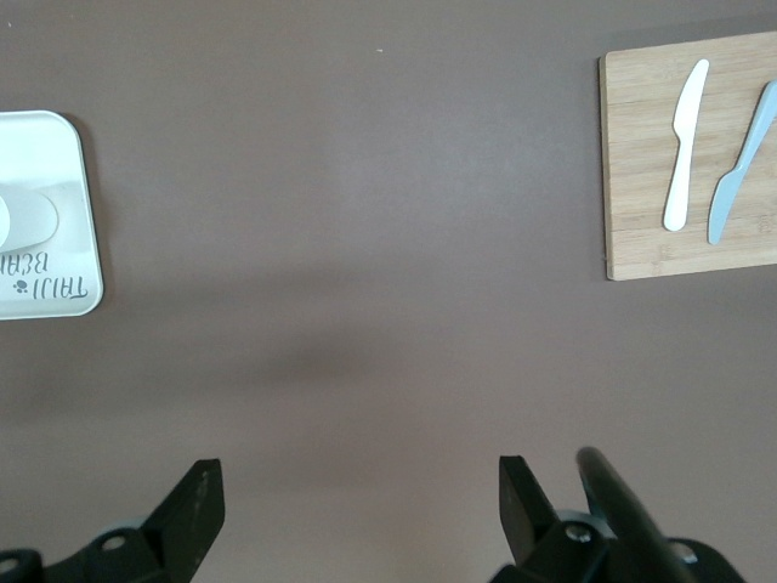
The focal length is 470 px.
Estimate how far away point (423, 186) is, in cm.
51.3
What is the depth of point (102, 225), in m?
0.519
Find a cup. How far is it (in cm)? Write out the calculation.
Pixel: (28, 213)
Edges: (29, 191), (29, 245)
Size in pixels = 245 − 191 = 54 px
True size ≈ 5.6 cm
Depth = focal length × true size ÷ size in pixels = 470 × 5.6 ÷ 54 = 48.7 cm
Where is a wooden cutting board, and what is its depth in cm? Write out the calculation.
Pixel: (644, 79)
Edges: (687, 43), (695, 271)
Size in pixels = √((695 − 687)² + (271 − 43)²) = 228 px
True size ≈ 23.6 cm
Depth = focal length × true size ÷ size in pixels = 470 × 23.6 ÷ 228 = 48.6 cm
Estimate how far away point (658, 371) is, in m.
0.549
